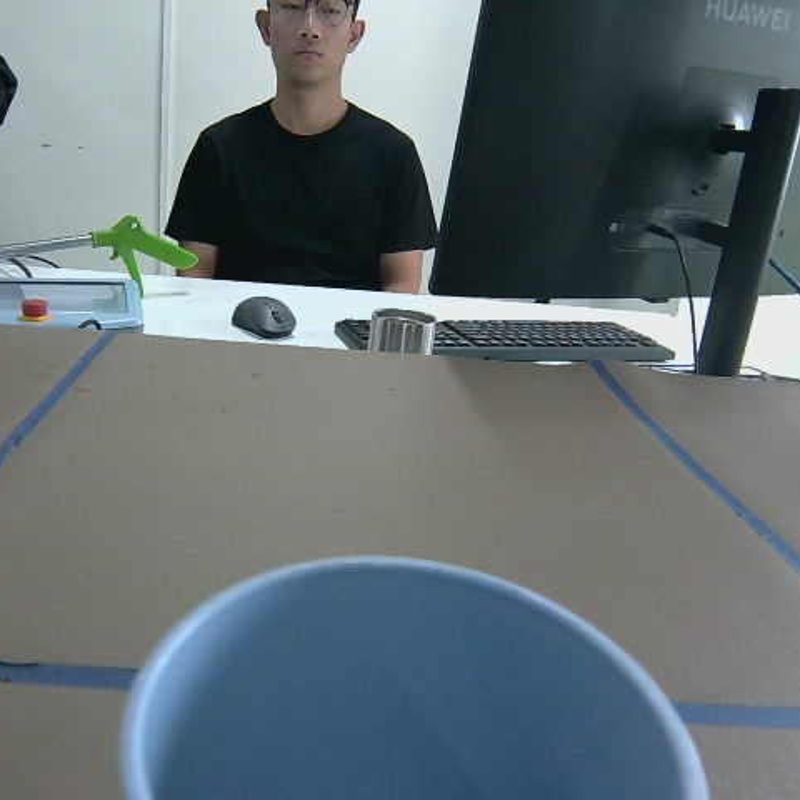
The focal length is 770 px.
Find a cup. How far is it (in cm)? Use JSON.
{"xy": [362, 675], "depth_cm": 13.9}
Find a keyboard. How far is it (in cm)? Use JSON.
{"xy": [502, 340], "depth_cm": 100.8}
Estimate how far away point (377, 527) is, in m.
0.369
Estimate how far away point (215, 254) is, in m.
1.525
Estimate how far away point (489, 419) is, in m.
0.513
